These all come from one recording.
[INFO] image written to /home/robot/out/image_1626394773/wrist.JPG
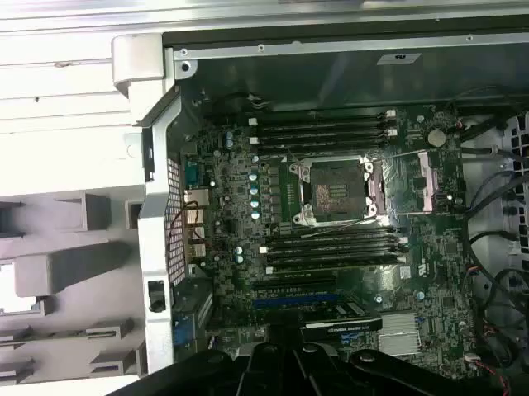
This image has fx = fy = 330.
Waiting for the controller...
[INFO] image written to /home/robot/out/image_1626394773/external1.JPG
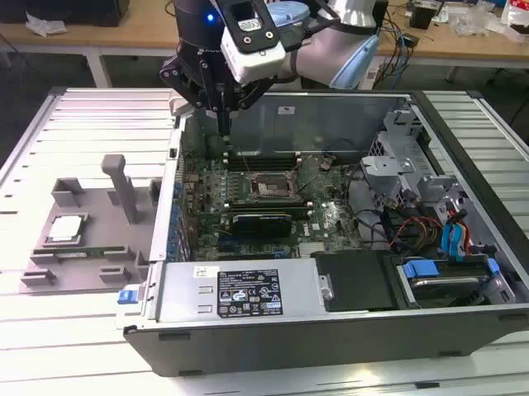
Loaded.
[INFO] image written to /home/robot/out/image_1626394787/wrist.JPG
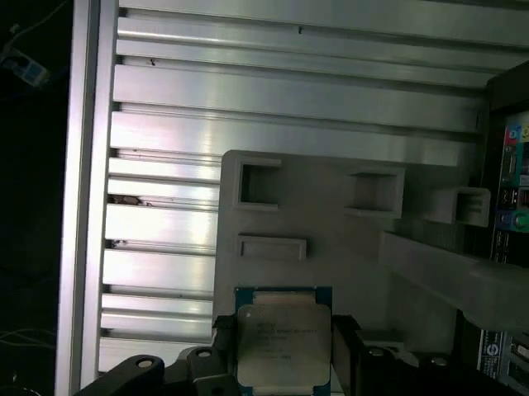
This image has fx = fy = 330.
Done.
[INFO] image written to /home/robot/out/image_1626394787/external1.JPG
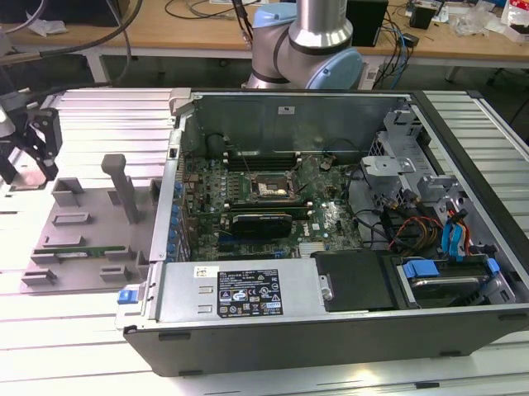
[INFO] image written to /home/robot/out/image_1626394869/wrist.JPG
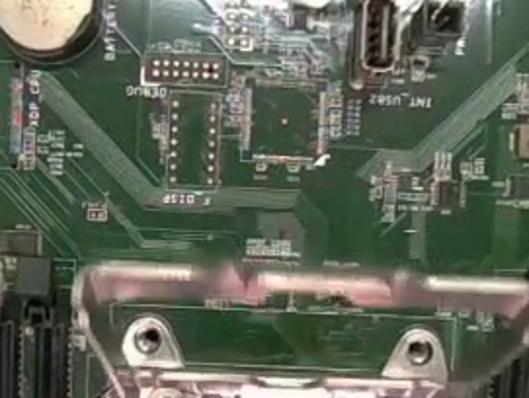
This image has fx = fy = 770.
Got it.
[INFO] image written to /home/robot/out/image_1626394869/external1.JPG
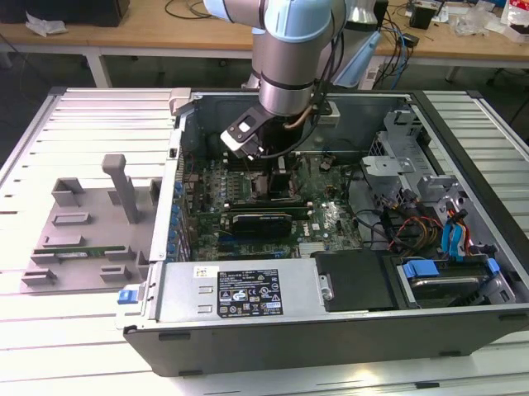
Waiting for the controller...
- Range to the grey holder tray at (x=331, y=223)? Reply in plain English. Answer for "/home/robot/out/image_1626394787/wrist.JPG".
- Its depth is about 281 millimetres.
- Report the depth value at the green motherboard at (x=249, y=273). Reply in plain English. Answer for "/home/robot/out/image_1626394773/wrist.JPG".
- About 358 millimetres from the camera.
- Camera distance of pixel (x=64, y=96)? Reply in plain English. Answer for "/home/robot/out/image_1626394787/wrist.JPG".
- It's roughly 1042 millimetres from the lens.
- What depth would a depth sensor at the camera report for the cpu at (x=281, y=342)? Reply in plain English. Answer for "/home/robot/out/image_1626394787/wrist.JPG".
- That's 142 millimetres.
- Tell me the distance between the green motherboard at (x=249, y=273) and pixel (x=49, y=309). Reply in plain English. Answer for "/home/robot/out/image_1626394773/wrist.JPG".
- About 222 millimetres apart.
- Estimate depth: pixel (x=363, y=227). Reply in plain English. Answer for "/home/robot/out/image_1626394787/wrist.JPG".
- 282 millimetres, roughly.
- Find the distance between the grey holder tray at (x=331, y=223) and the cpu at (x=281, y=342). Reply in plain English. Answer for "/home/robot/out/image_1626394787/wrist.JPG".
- They're about 154 millimetres apart.
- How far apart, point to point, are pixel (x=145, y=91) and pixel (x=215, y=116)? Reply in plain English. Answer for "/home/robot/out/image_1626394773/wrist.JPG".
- 156 millimetres or so.
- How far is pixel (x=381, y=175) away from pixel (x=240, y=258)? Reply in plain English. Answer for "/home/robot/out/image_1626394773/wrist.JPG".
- Straight line: 181 millimetres.
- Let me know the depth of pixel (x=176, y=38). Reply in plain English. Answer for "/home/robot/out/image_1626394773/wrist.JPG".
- 210 millimetres, roughly.
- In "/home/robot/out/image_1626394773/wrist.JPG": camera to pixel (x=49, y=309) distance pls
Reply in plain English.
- Close to 355 millimetres.
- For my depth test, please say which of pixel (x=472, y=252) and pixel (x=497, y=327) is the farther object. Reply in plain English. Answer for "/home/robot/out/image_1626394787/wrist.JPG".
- Pixel (x=472, y=252), I'd say.
